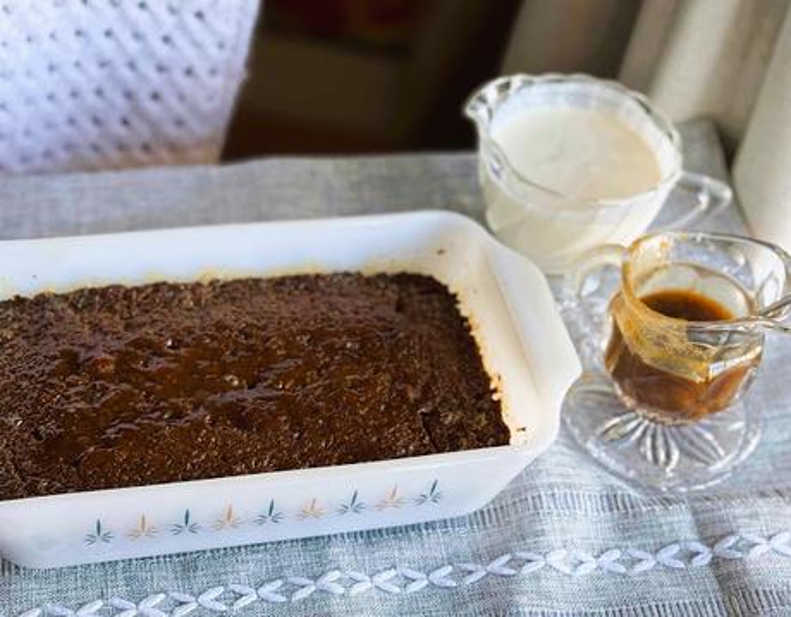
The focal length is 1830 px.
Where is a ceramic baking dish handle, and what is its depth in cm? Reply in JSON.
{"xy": [537, 323], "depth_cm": 81.7}
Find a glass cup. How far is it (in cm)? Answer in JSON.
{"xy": [575, 215], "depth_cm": 87.5}
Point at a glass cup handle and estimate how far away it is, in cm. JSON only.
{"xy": [702, 198], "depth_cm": 93.3}
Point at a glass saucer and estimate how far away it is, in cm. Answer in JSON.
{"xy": [638, 432], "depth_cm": 85.1}
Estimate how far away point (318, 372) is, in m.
0.812
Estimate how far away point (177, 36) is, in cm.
91.1
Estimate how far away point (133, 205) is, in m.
0.909
